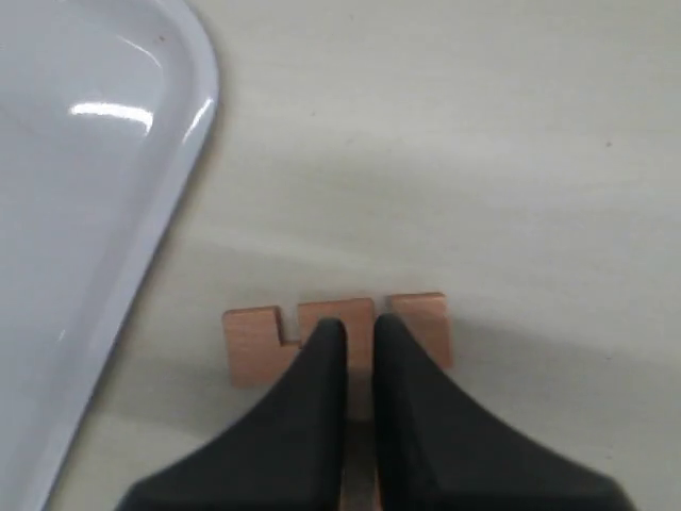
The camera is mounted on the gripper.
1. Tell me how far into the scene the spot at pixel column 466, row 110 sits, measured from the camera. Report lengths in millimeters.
171 millimeters
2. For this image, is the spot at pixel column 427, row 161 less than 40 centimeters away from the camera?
yes
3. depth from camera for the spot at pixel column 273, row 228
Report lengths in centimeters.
17.6 centimeters
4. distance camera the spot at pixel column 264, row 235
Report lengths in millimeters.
177 millimeters
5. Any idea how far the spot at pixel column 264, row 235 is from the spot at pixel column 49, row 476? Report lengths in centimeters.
11.1 centimeters
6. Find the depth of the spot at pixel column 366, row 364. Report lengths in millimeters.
176 millimeters
